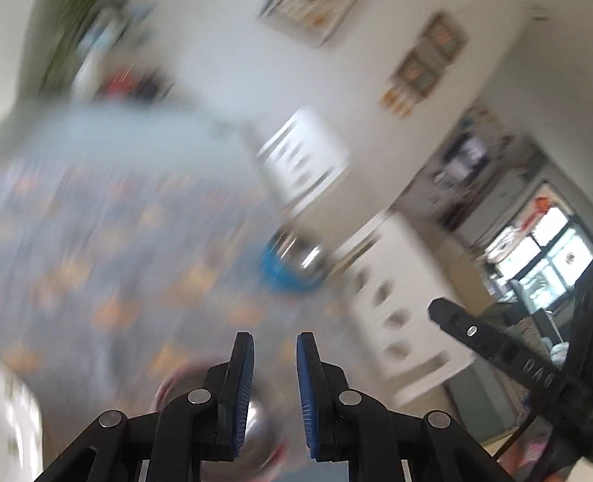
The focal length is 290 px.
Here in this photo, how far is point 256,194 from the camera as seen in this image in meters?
0.708

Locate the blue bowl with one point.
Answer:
(291, 263)

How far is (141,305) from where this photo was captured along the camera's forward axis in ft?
1.129

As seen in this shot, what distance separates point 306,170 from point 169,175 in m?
0.406

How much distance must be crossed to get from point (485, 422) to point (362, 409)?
2.140 m

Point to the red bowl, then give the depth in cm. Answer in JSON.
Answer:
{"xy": [181, 384], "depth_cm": 24.5}

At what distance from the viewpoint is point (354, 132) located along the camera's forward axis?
130.5 centimetres

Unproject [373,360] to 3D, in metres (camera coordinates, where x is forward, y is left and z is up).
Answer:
(0.542, -0.159, -0.238)

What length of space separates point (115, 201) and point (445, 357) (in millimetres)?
660

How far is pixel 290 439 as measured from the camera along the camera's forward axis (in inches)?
12.32

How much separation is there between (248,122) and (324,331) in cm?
90.9

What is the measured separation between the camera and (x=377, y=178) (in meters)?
1.590

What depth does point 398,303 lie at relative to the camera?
556mm

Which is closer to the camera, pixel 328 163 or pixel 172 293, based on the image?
pixel 172 293

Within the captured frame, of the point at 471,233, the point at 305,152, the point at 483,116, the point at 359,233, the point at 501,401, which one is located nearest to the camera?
the point at 359,233

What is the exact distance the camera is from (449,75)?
1.184 meters

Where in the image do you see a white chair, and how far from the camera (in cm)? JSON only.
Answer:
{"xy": [400, 310], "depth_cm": 54.8}

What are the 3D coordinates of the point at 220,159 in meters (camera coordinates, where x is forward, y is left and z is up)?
(0.754, 0.201, 0.223)

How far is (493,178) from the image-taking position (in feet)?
14.310

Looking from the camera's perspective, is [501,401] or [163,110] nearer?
[163,110]

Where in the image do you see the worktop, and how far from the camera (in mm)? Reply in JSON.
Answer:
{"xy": [53, 244], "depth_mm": 321}
